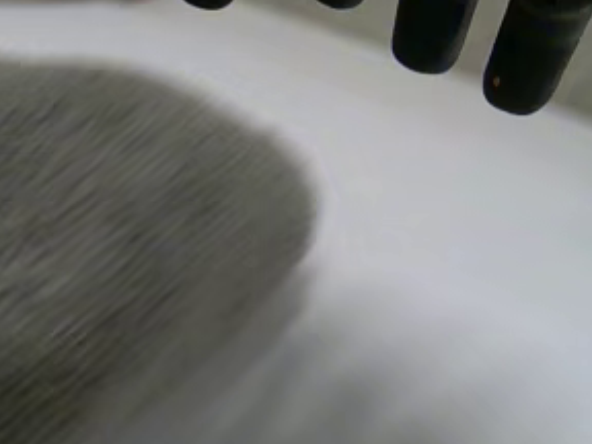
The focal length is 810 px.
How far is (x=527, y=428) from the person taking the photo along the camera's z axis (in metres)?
0.238

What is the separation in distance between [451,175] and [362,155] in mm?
46

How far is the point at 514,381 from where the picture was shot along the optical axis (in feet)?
0.855

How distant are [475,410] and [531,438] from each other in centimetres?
1.7

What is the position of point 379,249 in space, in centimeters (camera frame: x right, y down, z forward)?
(3.2, 1.1, 32.5)

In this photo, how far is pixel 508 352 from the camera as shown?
276 mm

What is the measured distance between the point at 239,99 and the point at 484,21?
27.4 cm

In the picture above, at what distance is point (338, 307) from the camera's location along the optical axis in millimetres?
276

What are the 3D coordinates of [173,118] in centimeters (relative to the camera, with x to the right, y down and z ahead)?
(-3.6, -3.0, 23.5)

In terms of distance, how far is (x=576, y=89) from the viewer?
63.9 cm

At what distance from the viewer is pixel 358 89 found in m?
0.560

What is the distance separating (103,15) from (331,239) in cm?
34.8

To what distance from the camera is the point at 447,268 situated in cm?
32.4

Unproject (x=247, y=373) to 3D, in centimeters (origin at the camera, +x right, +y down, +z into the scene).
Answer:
(-1.4, 4.3, 22.7)

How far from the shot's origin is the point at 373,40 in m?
0.715

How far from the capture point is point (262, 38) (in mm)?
643

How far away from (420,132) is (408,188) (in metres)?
0.103

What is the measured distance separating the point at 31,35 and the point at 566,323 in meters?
0.361
